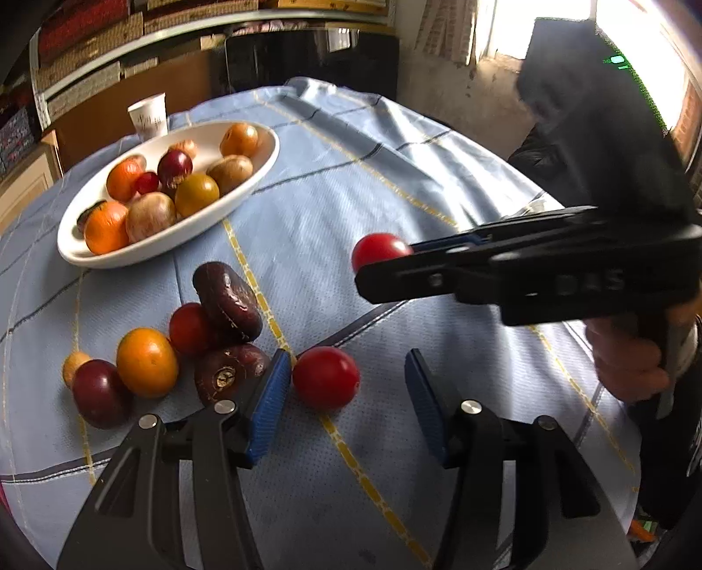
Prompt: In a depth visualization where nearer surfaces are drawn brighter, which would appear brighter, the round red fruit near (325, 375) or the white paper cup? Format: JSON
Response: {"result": "the round red fruit"}

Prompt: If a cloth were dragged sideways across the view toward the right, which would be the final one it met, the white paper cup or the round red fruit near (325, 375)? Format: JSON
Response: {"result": "the round red fruit"}

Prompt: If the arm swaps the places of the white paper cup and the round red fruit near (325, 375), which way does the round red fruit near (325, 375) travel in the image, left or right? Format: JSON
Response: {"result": "left"}

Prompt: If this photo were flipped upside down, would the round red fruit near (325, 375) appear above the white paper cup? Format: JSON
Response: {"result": "yes"}

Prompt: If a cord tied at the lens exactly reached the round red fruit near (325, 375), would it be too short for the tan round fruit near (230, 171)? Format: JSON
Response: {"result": "yes"}

